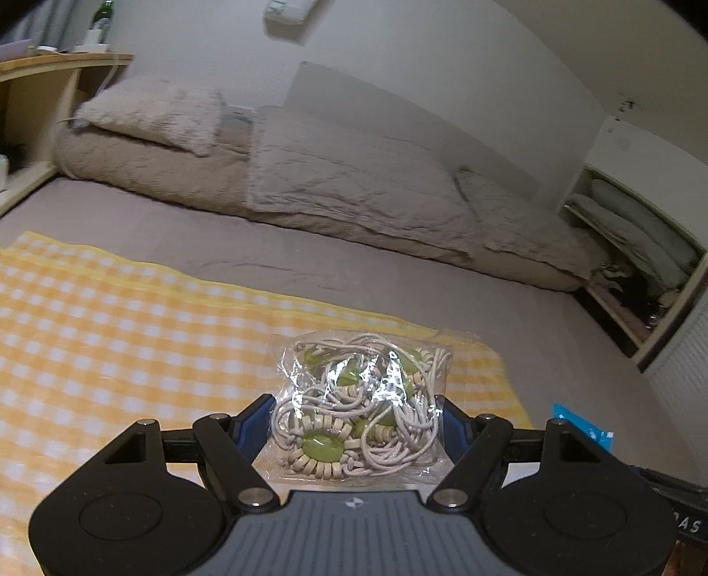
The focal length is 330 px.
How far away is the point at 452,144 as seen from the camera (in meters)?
1.089

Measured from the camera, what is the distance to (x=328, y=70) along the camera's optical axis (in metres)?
0.826

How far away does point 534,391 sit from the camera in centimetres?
63.1

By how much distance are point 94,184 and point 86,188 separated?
0.101ft

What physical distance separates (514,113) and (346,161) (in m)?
0.825

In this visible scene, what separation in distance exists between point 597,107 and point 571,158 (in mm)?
336

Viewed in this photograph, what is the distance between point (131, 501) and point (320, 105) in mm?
1136

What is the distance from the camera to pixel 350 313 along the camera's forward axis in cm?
57.5

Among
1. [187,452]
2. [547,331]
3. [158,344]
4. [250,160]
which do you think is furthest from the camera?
[547,331]

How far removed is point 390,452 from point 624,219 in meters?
1.618

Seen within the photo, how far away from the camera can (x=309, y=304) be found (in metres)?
0.551

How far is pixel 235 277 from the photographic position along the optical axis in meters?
0.536

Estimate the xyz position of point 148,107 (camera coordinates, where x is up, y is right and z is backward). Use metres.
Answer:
(0.491, -0.464, -0.521)

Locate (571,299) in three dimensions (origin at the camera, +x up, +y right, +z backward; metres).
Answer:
(0.109, 0.980, -1.250)

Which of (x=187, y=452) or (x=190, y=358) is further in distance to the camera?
(x=190, y=358)

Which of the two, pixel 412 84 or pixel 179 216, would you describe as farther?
pixel 412 84

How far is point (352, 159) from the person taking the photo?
820 millimetres

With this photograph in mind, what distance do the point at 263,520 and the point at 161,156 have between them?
79.9 centimetres

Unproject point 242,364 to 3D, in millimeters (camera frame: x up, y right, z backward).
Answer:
(-52, -142, -408)

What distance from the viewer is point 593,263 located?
1256 millimetres

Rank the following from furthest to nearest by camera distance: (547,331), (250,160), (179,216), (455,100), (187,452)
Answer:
(455,100), (547,331), (250,160), (179,216), (187,452)

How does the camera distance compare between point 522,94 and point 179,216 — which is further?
point 522,94

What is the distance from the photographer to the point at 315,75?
829 millimetres
